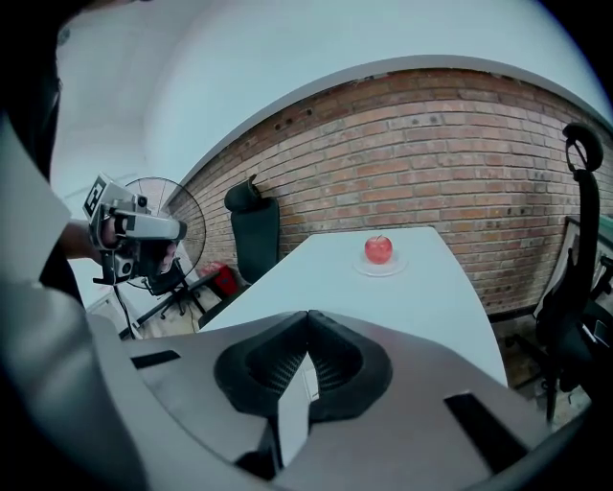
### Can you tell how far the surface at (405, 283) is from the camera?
301 millimetres

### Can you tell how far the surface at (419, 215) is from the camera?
561 millimetres

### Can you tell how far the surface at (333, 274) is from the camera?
420 millimetres

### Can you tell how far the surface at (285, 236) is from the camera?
947 millimetres

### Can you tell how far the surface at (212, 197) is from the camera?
1147 millimetres

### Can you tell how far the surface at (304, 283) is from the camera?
416 millimetres

